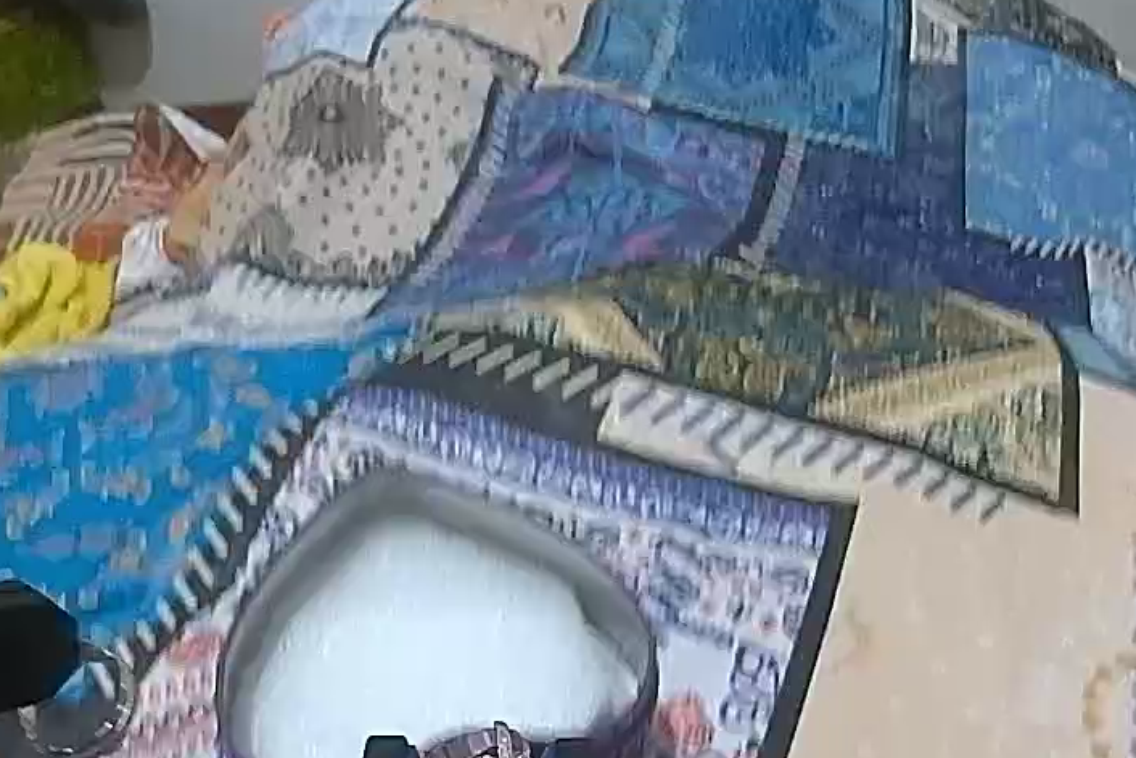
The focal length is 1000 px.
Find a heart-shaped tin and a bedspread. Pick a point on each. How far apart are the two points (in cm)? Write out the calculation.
Heart-shaped tin: at (440, 663), depth ≈ 23.7 cm
Bedspread: at (1059, 687), depth ≈ 23.6 cm
Difference in the image plane ≈ 17.0 cm
Depth difference = 23.7 - 23.6 = 0.1 cm
Total distance = sqrt(difference in the image plane^2 + depth difference^2) = sqrt(17.0^2 + 0.1^2) = 17.0 cm
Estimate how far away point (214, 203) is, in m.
0.72
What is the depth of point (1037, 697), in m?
0.23
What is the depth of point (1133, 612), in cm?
24.9
